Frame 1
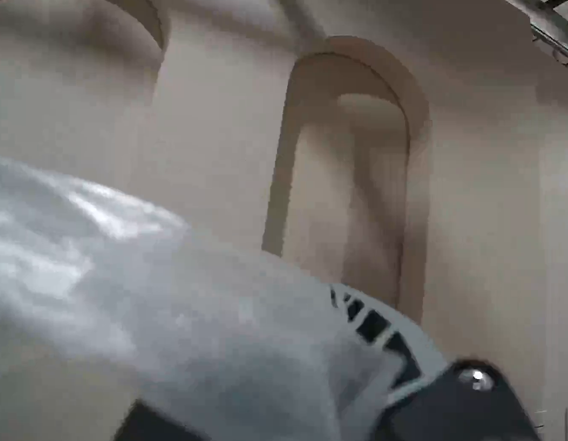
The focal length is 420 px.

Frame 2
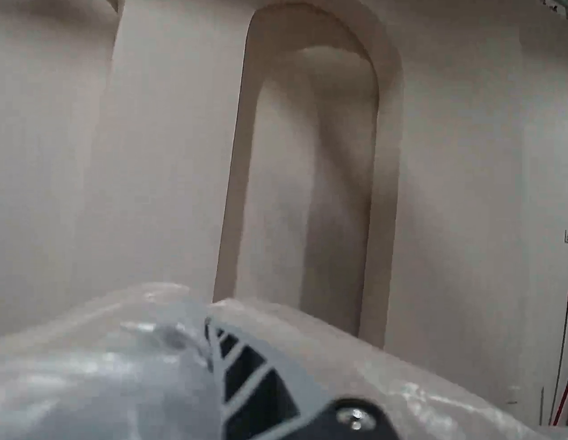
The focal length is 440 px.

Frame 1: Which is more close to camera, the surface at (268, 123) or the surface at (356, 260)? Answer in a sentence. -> For the surface at (268, 123) versus the surface at (356, 260), closer to the camera is the surface at (268, 123).
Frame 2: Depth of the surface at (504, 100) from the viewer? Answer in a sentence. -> The camera is separated from the surface at (504, 100) by 2.39 m.
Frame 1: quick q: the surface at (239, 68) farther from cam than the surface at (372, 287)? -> No.
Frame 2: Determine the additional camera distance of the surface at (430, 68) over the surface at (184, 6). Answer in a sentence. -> Measured from the camera, the surface at (430, 68) sits behind the surface at (184, 6) by 0.57 m.
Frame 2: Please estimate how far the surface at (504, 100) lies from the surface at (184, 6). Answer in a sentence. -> The distance from the surface at (504, 100) to the surface at (184, 6) is 1.76 m.
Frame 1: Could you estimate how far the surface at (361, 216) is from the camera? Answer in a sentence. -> The camera sees the surface at (361, 216) at a depth of 1.99 m.
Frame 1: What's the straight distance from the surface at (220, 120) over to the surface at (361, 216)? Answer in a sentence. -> A string stretched from the surface at (220, 120) to the surface at (361, 216) would measure 0.83 m.
